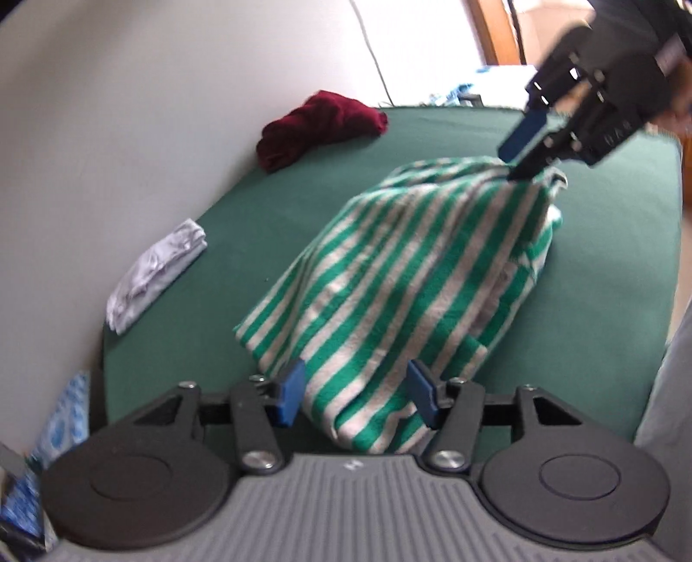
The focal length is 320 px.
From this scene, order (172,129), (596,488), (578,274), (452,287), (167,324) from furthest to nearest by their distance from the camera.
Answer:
1. (172,129)
2. (167,324)
3. (578,274)
4. (452,287)
5. (596,488)

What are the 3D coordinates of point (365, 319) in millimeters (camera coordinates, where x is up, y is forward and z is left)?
(-18, 197, -5)

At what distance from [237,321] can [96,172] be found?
0.515 metres

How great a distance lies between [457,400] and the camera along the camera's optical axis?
90 millimetres

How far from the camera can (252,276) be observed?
0.398 metres

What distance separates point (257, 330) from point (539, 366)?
20.8 centimetres

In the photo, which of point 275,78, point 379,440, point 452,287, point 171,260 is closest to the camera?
point 379,440

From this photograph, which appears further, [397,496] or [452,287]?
[452,287]

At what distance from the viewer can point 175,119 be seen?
1.841 ft

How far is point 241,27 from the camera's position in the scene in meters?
0.555

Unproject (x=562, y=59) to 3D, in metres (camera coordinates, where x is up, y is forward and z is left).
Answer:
(0.177, 0.161, -0.157)

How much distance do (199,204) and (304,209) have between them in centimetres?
36.8

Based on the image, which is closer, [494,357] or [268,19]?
[494,357]

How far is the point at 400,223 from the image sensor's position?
22.6 centimetres

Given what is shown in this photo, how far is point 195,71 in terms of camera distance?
0.539 metres

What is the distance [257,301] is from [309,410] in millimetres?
213

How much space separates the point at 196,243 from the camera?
0.505 metres

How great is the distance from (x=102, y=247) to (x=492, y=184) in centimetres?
73.2

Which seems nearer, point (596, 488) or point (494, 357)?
point (596, 488)

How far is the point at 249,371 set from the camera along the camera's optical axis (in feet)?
0.953

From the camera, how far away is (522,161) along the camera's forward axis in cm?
19.8

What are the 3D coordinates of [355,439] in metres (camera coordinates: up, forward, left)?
(-0.078, 0.156, 0.001)

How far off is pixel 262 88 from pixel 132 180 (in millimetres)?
382
